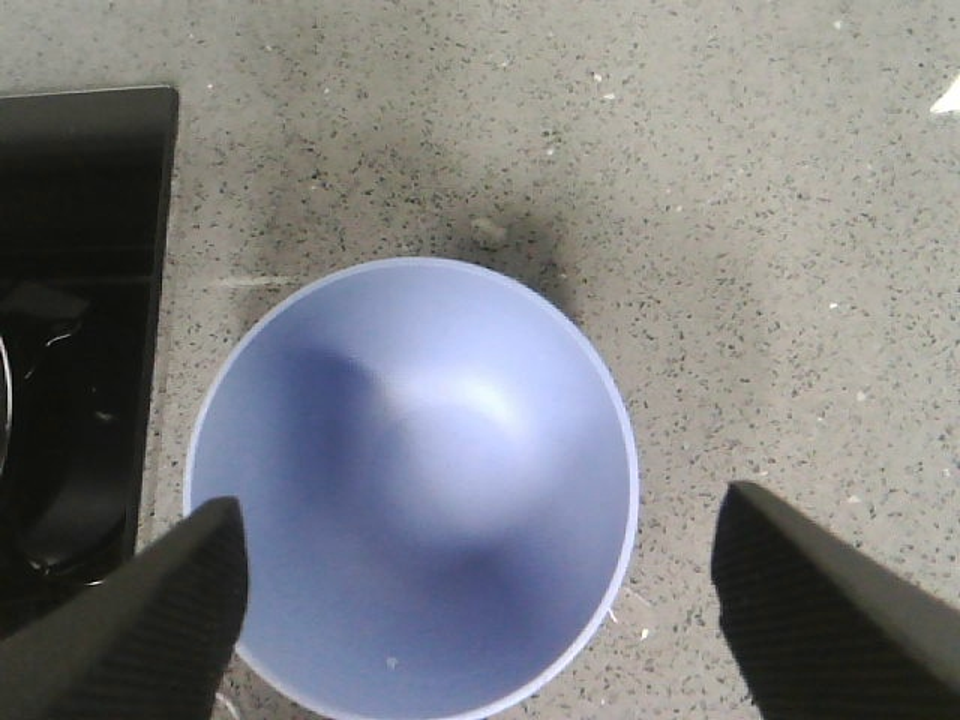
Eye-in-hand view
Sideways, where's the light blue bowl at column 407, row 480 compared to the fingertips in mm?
left 31 mm
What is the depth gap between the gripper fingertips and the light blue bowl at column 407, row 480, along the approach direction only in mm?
165 mm
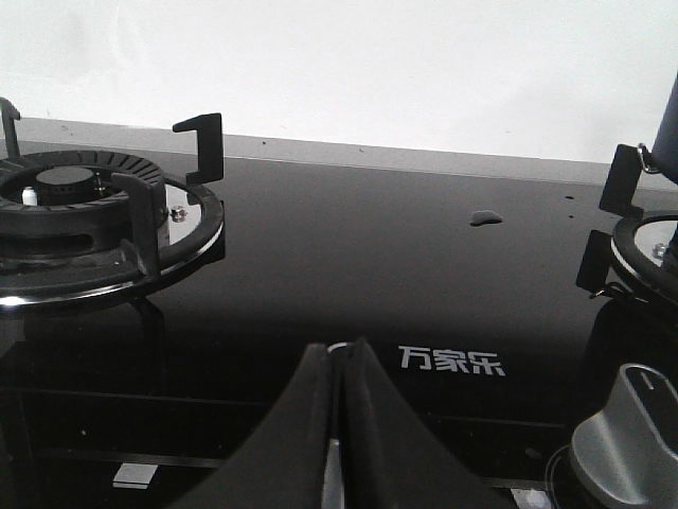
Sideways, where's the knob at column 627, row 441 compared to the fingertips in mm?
right 98 mm
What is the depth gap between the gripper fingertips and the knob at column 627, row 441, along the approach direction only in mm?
43 mm
